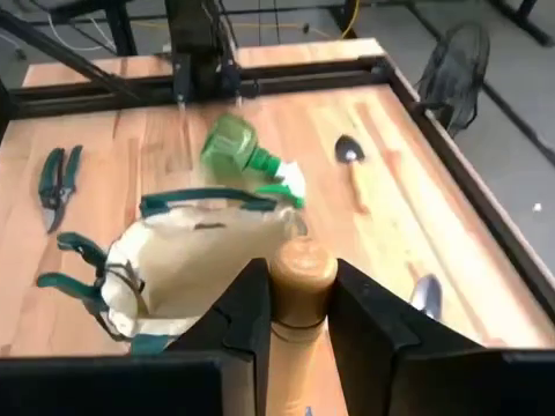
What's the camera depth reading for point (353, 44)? approximately 87.6 cm
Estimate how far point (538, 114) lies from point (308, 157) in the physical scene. approximately 231.7 cm
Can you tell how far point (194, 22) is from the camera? approximately 59.5 cm
